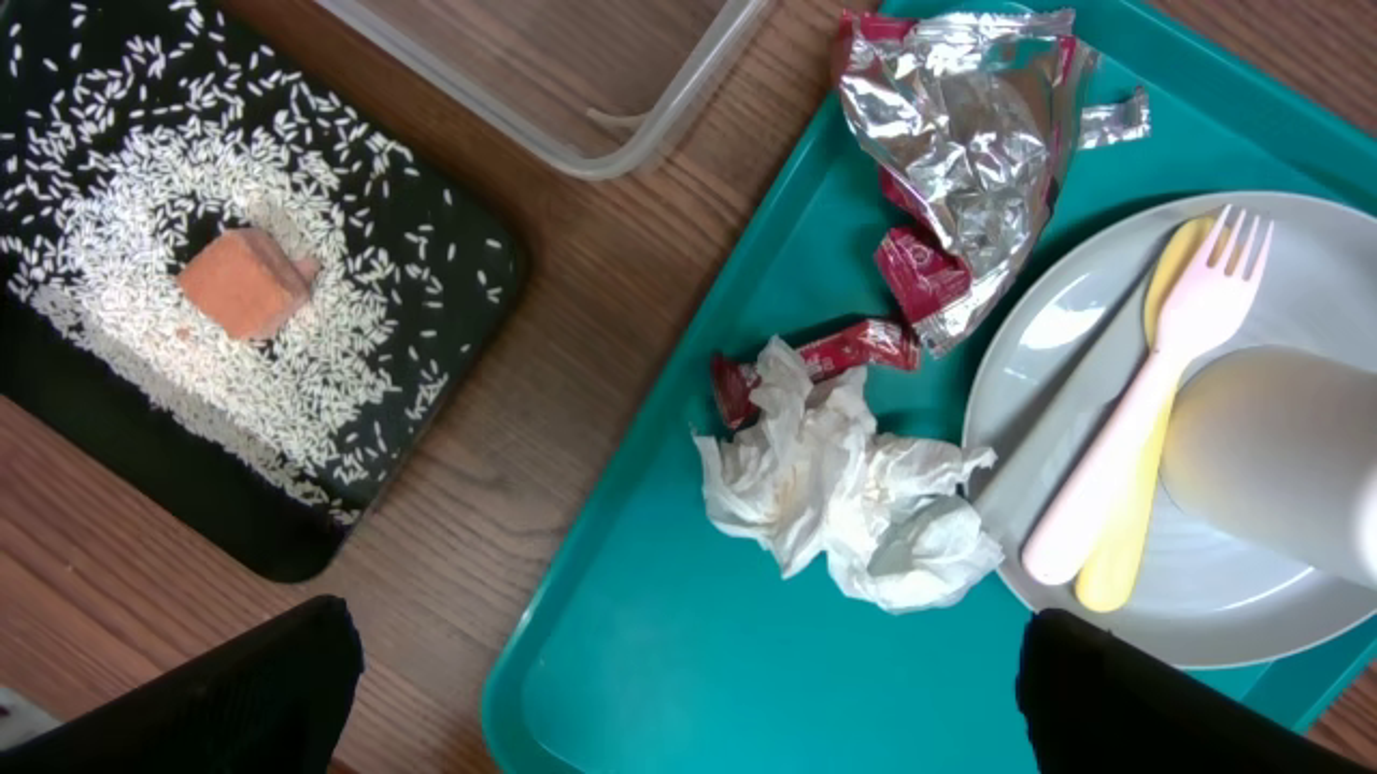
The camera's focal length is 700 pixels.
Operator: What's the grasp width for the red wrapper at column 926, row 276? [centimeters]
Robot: 2.2 centimeters
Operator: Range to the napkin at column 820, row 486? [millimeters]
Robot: 250 millimeters
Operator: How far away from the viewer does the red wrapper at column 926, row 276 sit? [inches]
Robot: 9.7 inches
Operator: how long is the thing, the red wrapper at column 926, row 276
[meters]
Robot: 0.031 meters
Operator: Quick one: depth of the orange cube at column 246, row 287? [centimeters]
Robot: 28.3 centimeters
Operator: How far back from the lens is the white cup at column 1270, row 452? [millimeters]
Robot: 229 millimeters
